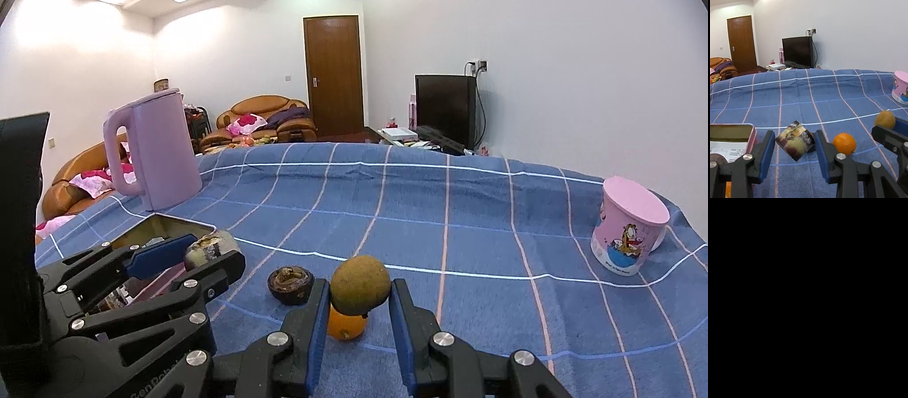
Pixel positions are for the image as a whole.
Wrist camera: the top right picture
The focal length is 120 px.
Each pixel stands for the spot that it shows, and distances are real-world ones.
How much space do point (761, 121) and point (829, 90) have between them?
216 millimetres

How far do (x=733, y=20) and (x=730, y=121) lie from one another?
435.0 centimetres

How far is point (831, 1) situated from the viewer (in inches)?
42.62

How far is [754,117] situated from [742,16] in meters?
4.439

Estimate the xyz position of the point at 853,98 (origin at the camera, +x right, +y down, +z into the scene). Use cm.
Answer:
(13.6, -0.2, 35.0)

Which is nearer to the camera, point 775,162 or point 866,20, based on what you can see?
point 775,162

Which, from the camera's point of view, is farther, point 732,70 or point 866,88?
point 732,70

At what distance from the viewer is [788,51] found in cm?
190.9

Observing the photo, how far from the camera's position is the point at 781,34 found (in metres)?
2.218

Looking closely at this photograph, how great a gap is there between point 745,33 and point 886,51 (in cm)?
413.1

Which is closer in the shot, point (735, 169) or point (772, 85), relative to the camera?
point (735, 169)

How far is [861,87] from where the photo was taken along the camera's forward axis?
0.382 m

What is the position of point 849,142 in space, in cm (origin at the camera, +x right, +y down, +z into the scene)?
(6.4, 6.5, 17.2)

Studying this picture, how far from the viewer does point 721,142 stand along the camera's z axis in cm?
18.7

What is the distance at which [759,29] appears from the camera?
3.092 meters

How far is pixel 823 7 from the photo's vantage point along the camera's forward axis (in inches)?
47.79

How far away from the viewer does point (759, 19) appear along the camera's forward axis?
288.8 cm

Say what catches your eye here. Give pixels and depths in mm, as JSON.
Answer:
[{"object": "tin", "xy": [750, 138], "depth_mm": 151}, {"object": "loose orange", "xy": [844, 143], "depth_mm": 172}, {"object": "mottled brown-and-cream fruit", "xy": [885, 119], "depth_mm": 114}, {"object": "blue checked cloth", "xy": [797, 101], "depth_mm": 334}, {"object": "dark round fruit", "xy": [715, 157], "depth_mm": 114}]
